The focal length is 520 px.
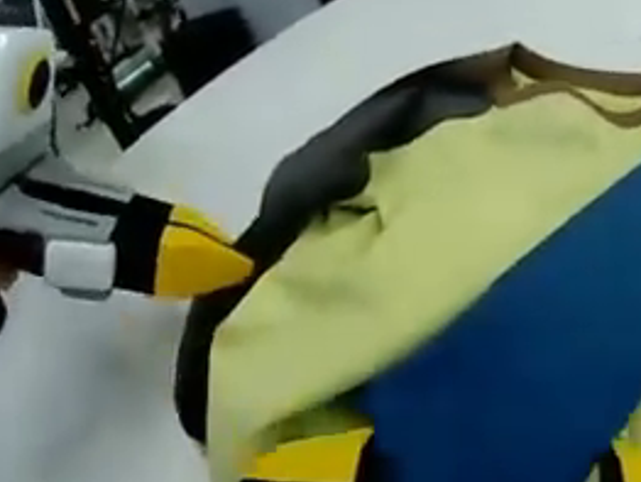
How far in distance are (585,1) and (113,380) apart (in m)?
0.474

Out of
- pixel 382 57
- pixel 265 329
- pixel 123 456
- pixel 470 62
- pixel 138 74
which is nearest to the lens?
pixel 265 329

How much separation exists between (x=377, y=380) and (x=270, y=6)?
229.3 cm

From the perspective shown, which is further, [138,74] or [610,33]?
[138,74]

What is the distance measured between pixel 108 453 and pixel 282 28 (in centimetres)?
222.4

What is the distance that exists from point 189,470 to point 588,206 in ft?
0.627

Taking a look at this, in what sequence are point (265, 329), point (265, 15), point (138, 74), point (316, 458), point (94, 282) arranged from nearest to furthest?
point (316, 458) < point (265, 329) < point (94, 282) < point (265, 15) < point (138, 74)

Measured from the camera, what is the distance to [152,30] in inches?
169.59

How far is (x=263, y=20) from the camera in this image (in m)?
2.254

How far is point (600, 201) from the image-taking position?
0.474 feet

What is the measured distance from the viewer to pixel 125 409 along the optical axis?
0.253 metres

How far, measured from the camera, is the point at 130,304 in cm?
32.4

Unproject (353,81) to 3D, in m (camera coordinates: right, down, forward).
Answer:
(0.025, -0.135, 0.429)

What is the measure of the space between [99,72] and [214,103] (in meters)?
0.318

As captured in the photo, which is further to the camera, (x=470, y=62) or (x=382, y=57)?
(x=382, y=57)

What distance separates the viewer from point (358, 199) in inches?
9.80

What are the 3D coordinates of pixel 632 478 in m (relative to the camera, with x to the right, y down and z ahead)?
(0.057, 0.049, 0.080)

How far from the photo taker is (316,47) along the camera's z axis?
1.797 feet

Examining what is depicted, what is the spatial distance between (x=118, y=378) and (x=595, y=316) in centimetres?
25.1

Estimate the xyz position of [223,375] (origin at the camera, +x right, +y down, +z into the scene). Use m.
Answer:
(-0.034, 0.044, 0.168)

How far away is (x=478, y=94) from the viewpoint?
0.966ft

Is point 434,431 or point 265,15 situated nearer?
point 434,431

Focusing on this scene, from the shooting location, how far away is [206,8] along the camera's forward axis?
2475mm
